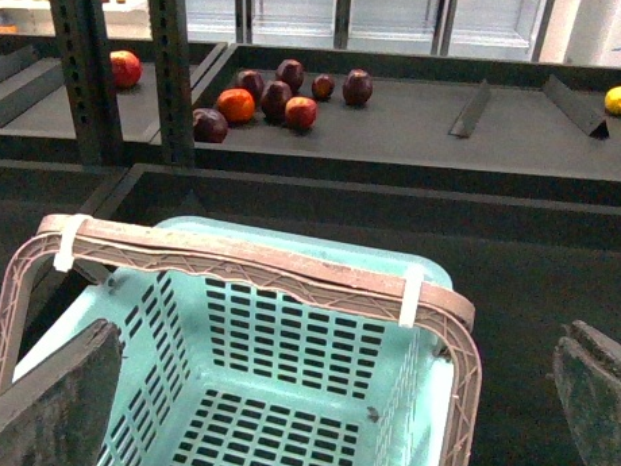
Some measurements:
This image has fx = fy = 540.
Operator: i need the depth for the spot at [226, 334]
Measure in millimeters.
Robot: Roughly 581 mm.
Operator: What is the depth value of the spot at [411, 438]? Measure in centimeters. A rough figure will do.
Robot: I'd estimate 39 cm.
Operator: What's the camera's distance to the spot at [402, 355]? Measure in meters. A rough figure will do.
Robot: It's roughly 0.54 m from the lens.
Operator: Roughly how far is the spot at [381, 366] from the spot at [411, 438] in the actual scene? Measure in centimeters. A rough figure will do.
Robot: Somewhere around 16 cm.
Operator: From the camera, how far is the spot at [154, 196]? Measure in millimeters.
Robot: It's about 897 mm away.
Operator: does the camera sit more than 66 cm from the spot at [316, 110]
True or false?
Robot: True.
